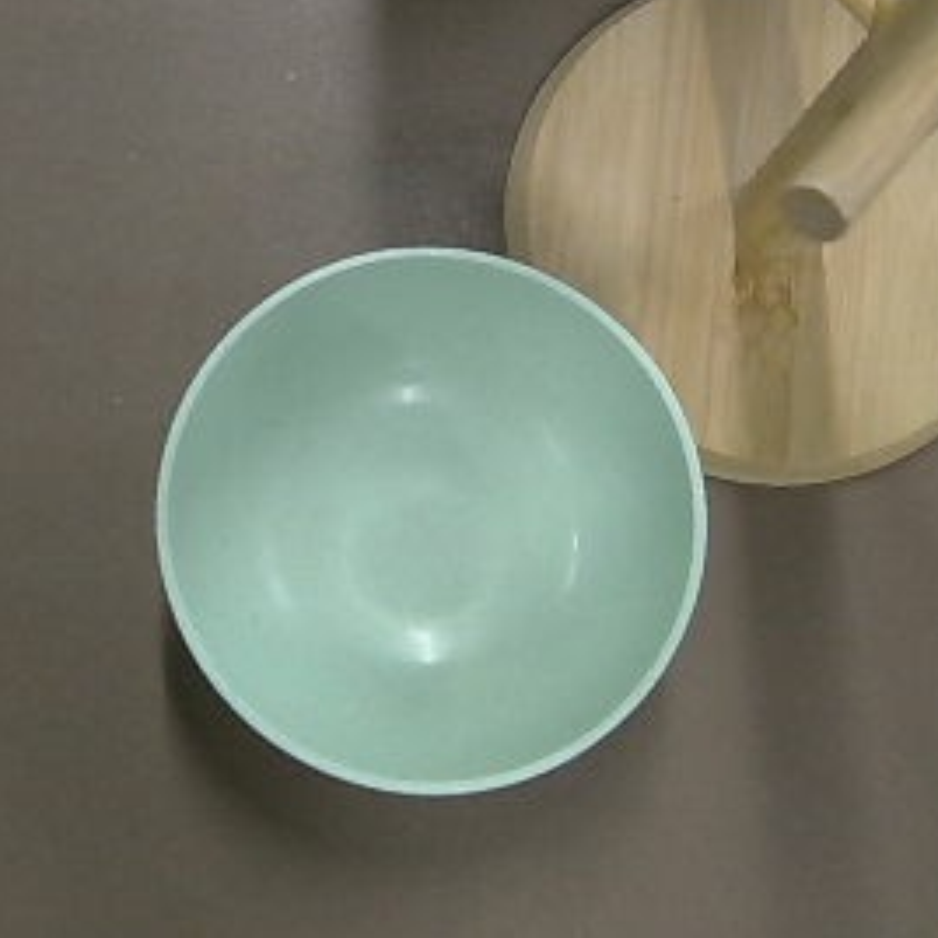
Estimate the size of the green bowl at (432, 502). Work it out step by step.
True size ≈ 13.4 cm
Edges: (159, 521), (705, 521)
Size in pixels = 705 - 159 = 546 px
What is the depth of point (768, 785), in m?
0.44
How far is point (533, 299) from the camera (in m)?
0.41
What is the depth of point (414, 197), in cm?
47.3
